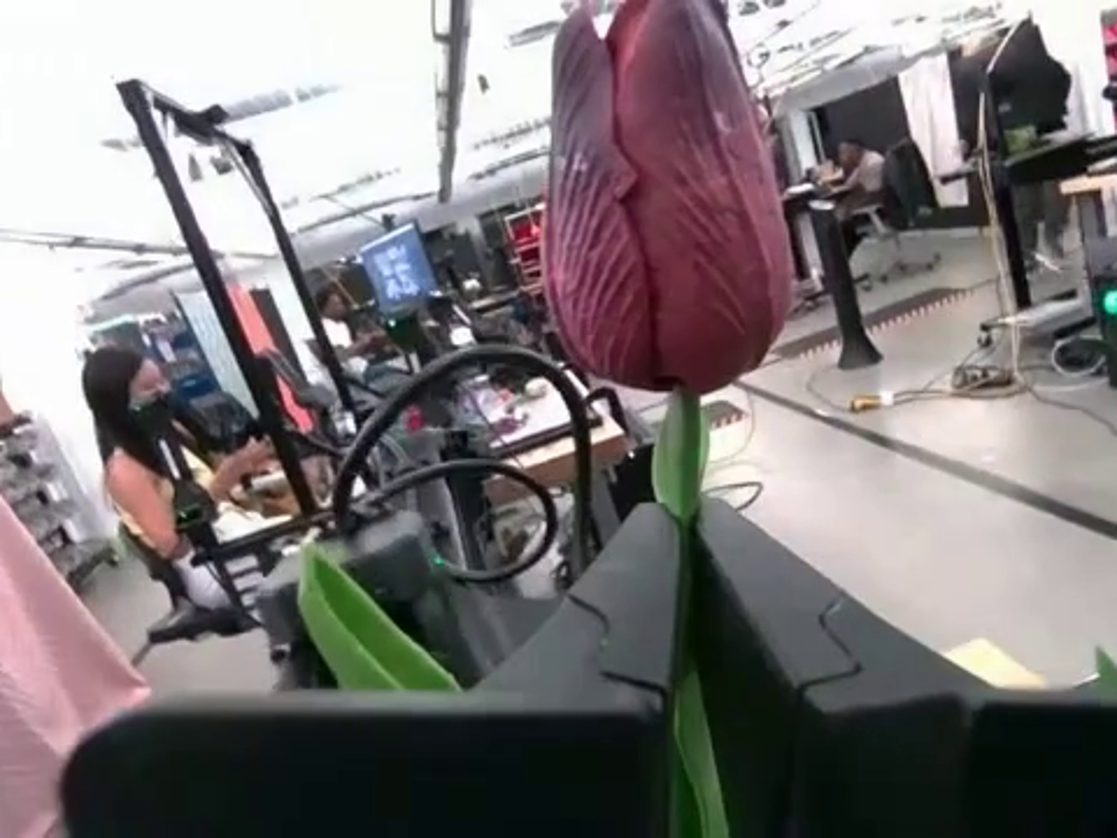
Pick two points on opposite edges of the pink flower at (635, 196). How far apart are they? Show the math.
Actual size ≈ 2.8 cm
Edge pixels: (550, 196), (776, 196)
Size in the image = 776 − 550 = 226 px
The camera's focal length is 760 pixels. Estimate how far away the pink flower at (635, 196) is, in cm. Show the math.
Depth = focal length × actual size / size in the image = 760 × 2.8 / 226 = 9.4 cm
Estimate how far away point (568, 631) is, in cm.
6.8
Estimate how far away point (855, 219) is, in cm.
441.0
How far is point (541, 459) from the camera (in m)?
1.758
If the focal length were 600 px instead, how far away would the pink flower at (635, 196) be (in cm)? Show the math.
Depth = focal length × actual size / size in the image = 600 × 2.8 / 226 = 7.4 cm
